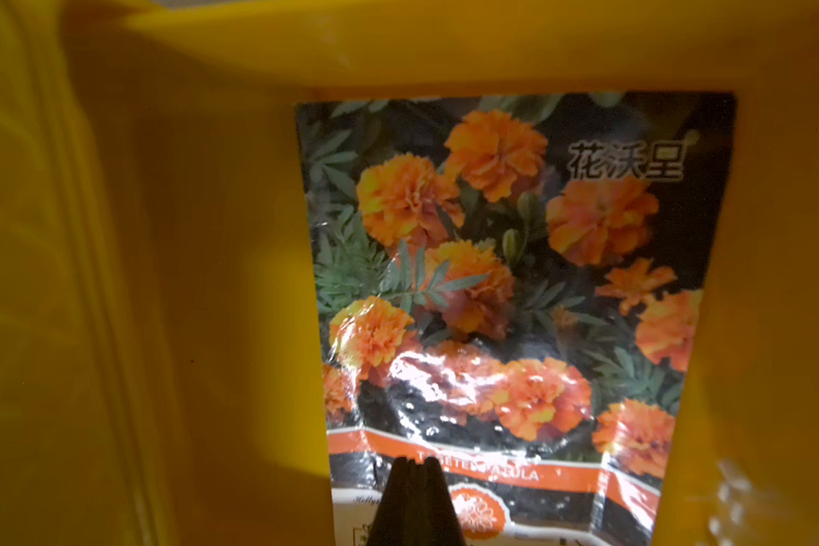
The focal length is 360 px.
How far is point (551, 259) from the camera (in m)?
0.12
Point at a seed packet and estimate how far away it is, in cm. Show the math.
Position in the image: (513, 222)
Edge pixels: (322, 348), (694, 337)
Span in pixels = √((694 - 322)² + (348 - 337)²) = 372 px
Actual span ≈ 13.3 cm
Distance = focal length · actual span / span in pixels = 360 · 13.3 / 372 = 12.9 cm
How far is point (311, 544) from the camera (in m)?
0.17
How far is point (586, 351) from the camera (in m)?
0.13
